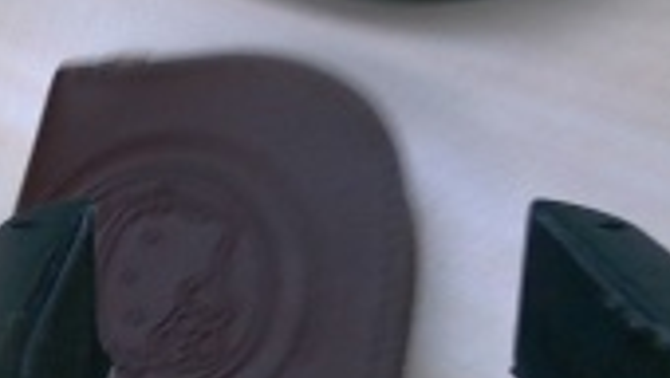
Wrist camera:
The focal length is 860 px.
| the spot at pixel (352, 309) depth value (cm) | 16 |
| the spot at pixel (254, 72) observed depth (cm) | 18 |
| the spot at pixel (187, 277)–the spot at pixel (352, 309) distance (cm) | 3 |
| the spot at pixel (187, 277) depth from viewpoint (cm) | 16 |
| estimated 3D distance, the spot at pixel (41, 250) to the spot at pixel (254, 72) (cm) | 10 |
